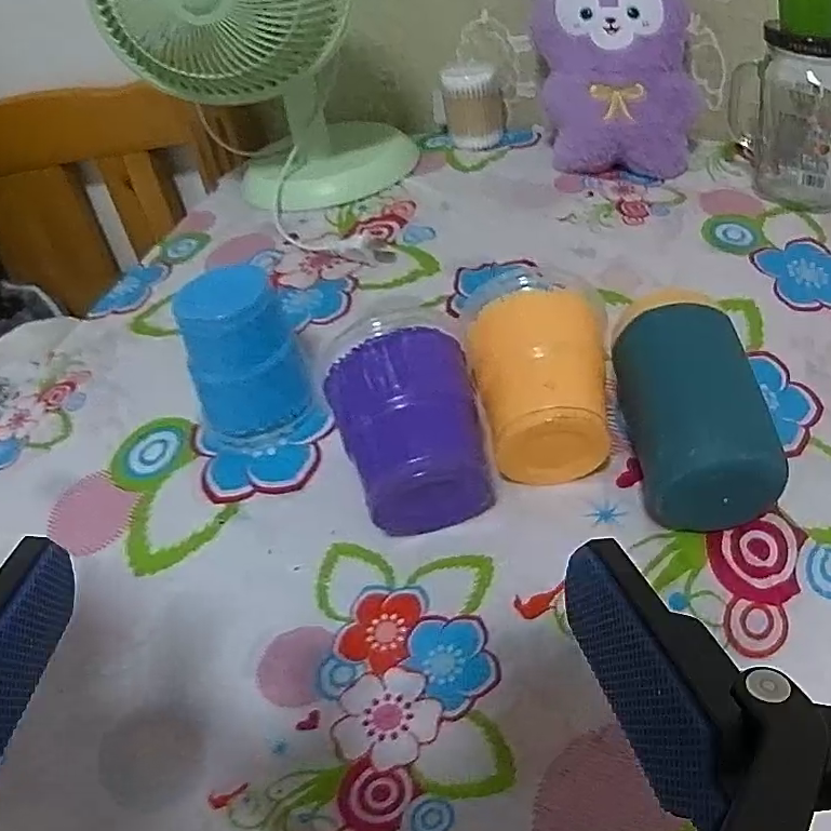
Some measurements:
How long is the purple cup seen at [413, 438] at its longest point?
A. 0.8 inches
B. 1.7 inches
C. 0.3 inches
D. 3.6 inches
D
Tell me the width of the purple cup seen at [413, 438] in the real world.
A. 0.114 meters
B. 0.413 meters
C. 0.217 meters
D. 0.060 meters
D
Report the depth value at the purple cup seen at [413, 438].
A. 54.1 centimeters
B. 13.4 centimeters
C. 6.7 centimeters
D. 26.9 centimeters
D
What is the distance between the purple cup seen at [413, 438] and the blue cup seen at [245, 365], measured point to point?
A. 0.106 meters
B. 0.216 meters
A
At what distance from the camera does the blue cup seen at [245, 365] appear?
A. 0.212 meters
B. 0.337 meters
B
